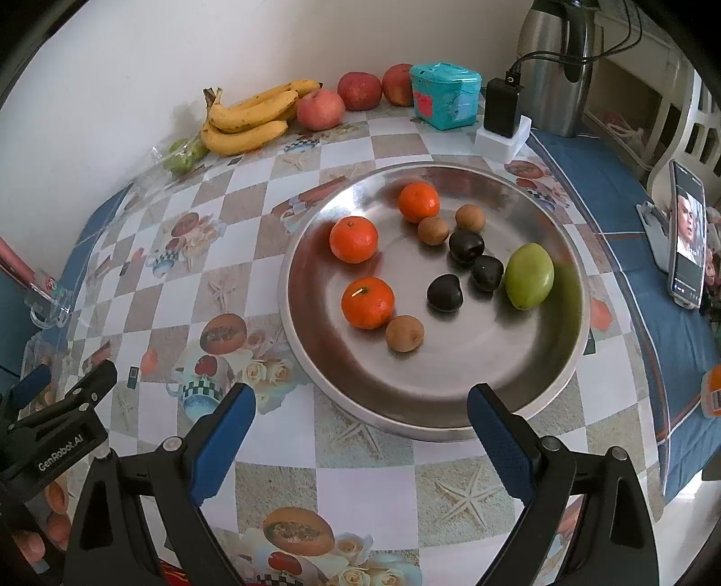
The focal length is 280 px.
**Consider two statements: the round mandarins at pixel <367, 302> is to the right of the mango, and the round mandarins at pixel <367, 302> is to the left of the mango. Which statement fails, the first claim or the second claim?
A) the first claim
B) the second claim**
A

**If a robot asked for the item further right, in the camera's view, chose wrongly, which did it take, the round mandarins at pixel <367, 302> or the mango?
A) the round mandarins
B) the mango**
A

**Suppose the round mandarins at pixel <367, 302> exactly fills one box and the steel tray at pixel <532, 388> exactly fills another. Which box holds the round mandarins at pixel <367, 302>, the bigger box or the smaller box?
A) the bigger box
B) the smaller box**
B

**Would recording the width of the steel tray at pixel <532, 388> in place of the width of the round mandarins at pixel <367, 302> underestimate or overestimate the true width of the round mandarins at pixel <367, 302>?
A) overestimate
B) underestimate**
A

